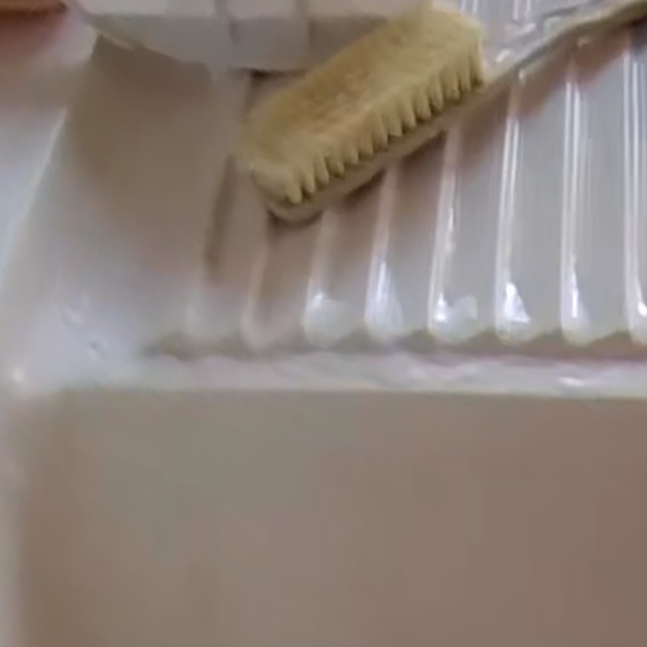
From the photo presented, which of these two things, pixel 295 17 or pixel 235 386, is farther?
pixel 295 17

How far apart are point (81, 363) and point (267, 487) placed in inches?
3.16

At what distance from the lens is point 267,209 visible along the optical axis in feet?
1.41

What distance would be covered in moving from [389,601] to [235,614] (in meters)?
0.06

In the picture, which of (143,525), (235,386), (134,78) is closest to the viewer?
(235,386)

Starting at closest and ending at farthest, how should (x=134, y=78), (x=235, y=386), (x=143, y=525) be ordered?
(x=235, y=386) < (x=143, y=525) < (x=134, y=78)

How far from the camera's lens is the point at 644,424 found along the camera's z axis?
15.33 inches

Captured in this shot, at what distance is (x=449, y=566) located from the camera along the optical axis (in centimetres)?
45.7

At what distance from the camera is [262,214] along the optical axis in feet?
1.41

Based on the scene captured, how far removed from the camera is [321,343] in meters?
0.41

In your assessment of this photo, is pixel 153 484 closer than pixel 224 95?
Yes

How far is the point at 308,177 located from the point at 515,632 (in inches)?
7.39

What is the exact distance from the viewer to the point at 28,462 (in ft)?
1.34

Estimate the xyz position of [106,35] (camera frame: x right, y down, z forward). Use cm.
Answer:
(-8.2, -10.9, 48.5)

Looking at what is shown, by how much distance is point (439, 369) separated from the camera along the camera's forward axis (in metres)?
0.39

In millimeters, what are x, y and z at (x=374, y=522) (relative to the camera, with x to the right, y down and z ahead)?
(19, 72, 450)

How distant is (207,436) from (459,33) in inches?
6.25

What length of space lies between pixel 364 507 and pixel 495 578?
5.7 cm

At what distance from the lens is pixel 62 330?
42.2cm

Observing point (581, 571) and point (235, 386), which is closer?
point (235, 386)

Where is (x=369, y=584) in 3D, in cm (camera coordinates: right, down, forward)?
(1.7, 9.8, 46.7)

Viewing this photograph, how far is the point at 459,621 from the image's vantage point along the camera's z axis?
1.537ft

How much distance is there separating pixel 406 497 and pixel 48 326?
0.14 metres
